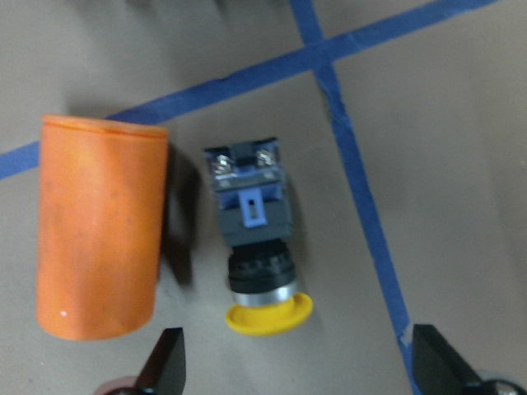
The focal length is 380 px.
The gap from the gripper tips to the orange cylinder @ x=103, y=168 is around 4.0 in.
